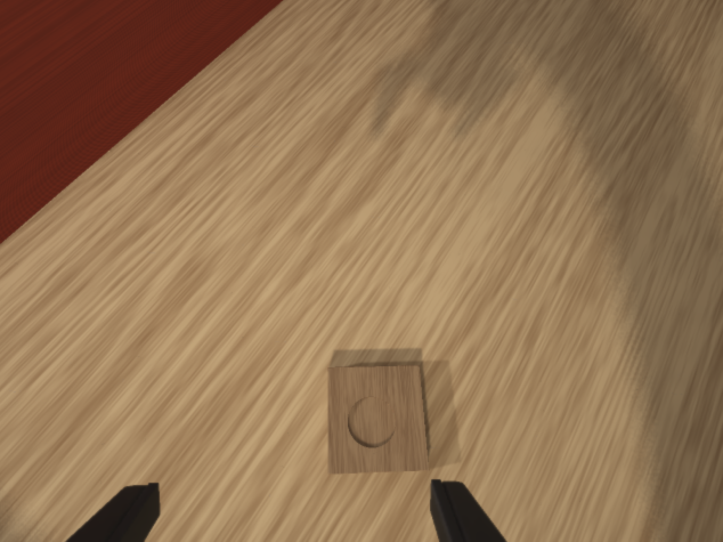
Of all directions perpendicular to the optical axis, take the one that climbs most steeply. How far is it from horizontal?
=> About 24°
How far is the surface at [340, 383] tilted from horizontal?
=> About 0°
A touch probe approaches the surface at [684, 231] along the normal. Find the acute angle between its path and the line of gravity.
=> About 0°
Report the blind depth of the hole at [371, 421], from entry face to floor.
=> About 0.003 m
